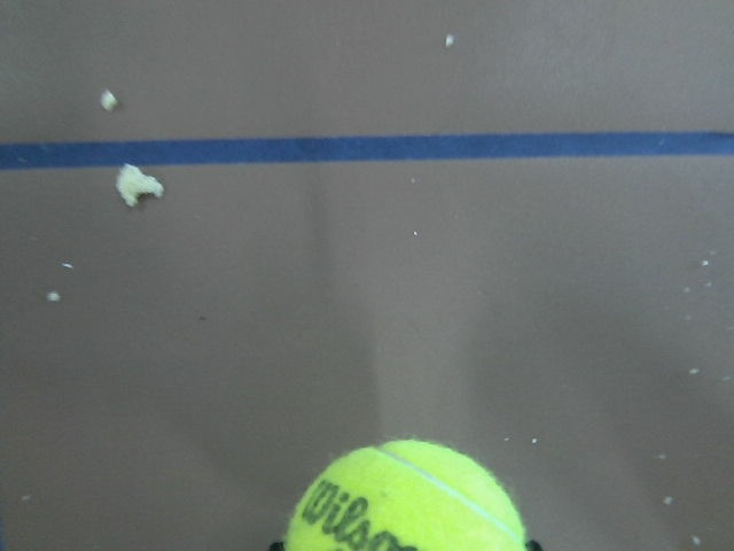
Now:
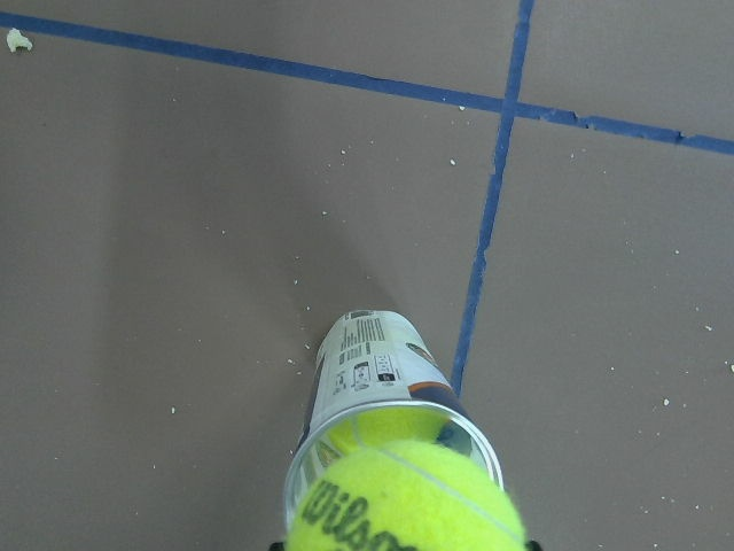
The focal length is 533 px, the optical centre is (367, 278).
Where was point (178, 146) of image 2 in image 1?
[435, 309]
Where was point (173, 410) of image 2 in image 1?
out of view
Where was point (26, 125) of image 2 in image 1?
[172, 326]
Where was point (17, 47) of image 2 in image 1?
[139, 195]
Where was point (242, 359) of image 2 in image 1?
out of view
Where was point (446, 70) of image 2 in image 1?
out of view
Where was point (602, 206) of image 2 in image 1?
out of view
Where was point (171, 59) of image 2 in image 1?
[401, 168]
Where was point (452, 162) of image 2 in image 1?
out of view
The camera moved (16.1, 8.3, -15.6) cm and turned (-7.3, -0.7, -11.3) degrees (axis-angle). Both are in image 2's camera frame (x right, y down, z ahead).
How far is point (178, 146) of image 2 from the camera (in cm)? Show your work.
Match in image 1: (435, 309)
Lens distortion: small
Without the rotation = (435, 309) rotated by (7.3, 0.7, 11.3) degrees = (441, 255)
Parallax in x = 441 − 178 = 263 px
Pixels from centre = 441 − 367 = 74 px
Depth = (focal length × move right − pixels from centre × move ahead) ÷ parallax = (533 × 16.1 − 74 × (-15.6)) ÷ 263 = (8581.3 − (-1154.4)) ÷ 263 = 9735.7 ÷ 263 = 37.0 cm
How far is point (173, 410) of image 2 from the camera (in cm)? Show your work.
Match in image 1: out of view, so can't triangulate
Depth by eye ≈ 39.2 cm
